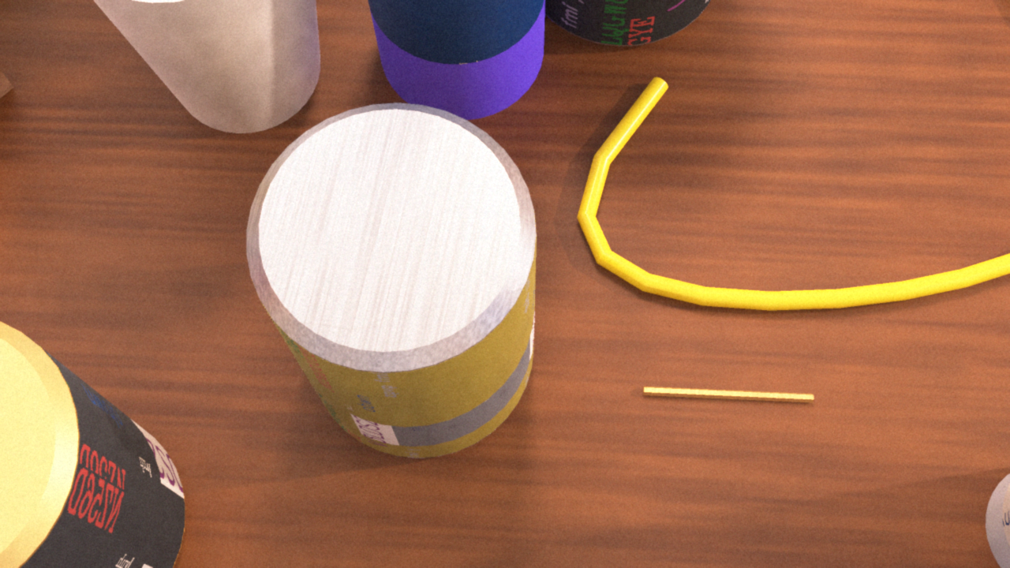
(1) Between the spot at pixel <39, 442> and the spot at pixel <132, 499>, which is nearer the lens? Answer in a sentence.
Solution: The spot at pixel <39, 442> is closer to the camera.
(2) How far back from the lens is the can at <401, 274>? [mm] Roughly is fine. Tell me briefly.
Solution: Around 311 millimeters.
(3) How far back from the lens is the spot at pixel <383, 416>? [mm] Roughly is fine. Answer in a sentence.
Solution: That's 352 millimeters.
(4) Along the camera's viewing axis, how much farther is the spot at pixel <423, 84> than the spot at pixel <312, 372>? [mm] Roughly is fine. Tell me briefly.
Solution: Around 91 millimeters, I think.
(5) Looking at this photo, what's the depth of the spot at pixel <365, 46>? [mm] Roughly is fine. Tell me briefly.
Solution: Approximately 459 millimeters.
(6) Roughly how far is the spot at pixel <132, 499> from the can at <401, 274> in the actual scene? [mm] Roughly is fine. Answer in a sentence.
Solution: It's about 103 millimeters.
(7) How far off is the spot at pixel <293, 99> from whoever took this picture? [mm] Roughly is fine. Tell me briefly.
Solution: 439 millimeters or so.
